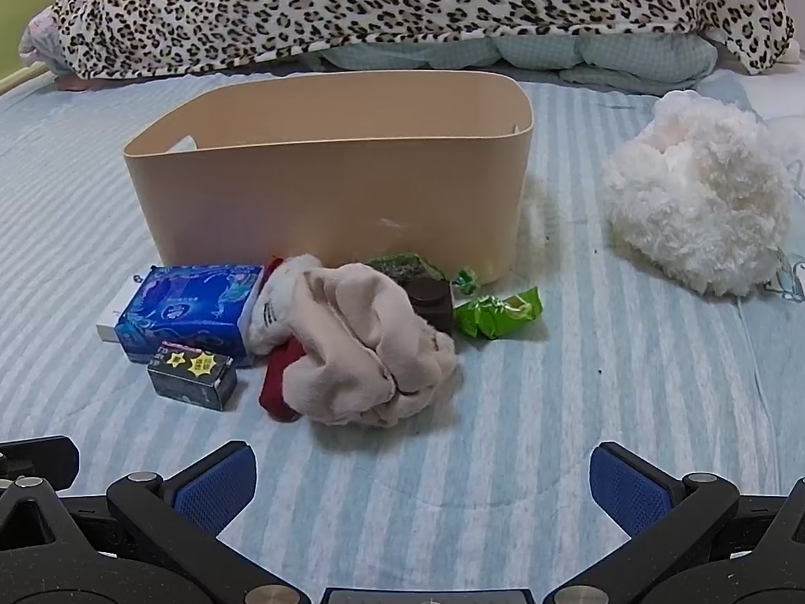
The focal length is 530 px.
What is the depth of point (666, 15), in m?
0.654
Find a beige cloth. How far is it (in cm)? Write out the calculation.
Pixel: (372, 366)
Edge pixels: (364, 425), (378, 272)
Size in the image = sqrt((378 - 364)**2 + (425 - 272)**2) = 154 px
True size ~ 8.0 cm
Depth = focal length * true size / size in the image = 530 * 8.0 / 154 = 27.5 cm
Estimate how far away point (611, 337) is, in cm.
34.2
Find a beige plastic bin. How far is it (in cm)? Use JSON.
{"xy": [364, 164], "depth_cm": 30.1}
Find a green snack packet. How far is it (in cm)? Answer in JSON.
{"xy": [489, 316], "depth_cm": 33.9}
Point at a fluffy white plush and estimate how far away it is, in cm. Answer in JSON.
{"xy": [699, 193], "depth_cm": 35.0}
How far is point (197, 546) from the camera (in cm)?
6.7
